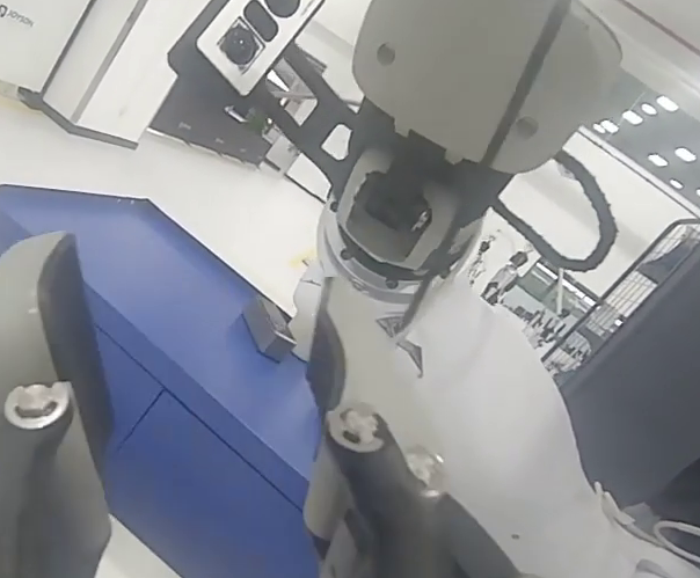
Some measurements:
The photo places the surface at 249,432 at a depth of 58.4 centimetres.
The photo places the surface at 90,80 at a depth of 403.1 centimetres.
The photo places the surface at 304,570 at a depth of 58.5 centimetres.
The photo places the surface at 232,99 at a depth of 23.3 centimetres.
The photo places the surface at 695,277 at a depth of 189.0 centimetres.
